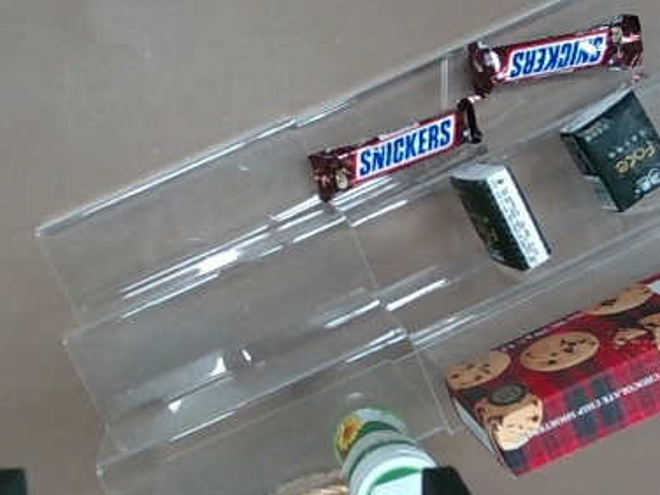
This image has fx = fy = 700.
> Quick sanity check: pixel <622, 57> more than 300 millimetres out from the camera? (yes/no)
yes
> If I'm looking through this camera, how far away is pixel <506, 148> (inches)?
22.9 inches
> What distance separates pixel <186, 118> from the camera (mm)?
559 millimetres
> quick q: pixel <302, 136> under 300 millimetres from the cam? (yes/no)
no
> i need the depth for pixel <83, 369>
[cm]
57.0 centimetres
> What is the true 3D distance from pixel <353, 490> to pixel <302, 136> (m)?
0.300 metres
